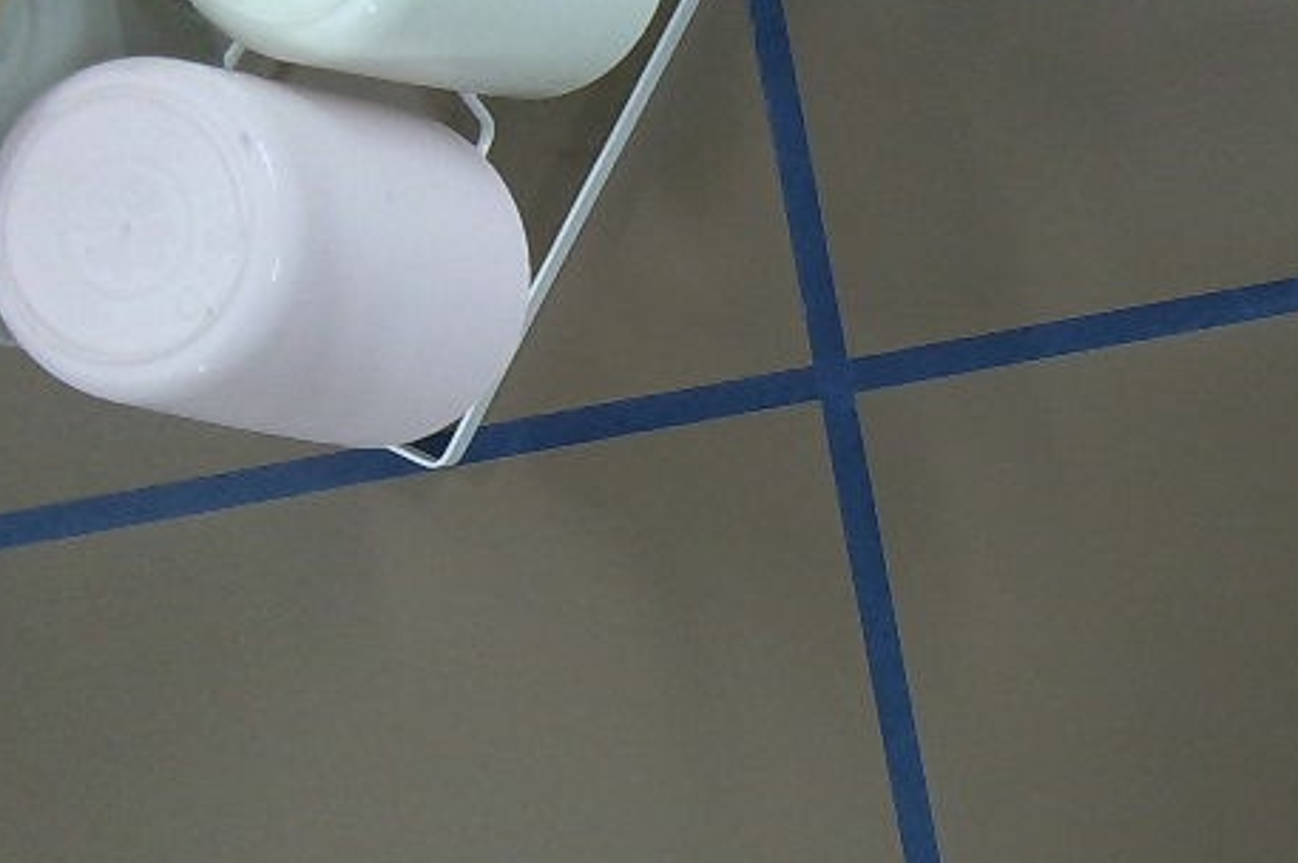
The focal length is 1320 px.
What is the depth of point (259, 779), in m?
0.38
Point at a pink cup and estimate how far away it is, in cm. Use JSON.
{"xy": [231, 248], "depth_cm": 21.3}
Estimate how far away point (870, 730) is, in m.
0.38
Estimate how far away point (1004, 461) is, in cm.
37.8
